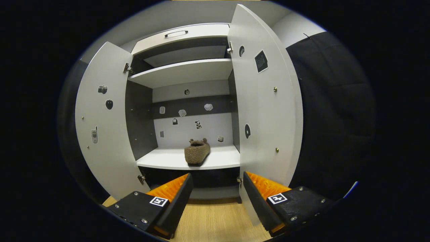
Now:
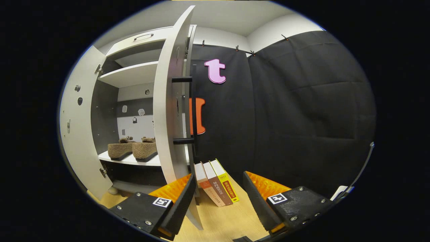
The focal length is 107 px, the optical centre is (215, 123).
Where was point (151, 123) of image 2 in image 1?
[193, 123]
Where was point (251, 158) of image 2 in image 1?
hidden
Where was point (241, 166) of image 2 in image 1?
hidden
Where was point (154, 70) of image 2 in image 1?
[199, 69]
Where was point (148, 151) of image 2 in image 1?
[202, 154]
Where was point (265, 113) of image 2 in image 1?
hidden
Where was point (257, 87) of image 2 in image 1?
hidden
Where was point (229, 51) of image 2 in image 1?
hidden
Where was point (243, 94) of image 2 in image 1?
hidden
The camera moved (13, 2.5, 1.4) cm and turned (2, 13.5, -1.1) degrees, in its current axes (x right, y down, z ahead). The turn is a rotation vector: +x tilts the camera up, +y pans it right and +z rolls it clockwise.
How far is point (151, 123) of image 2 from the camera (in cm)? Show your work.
Same point in image 1: (193, 123)
Lens distortion: too large to triangulate
Estimated depth ≈ 60.5 cm
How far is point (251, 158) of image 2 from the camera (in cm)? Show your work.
Same point in image 1: hidden, so can't triangulate
Estimated depth ≈ 96.3 cm
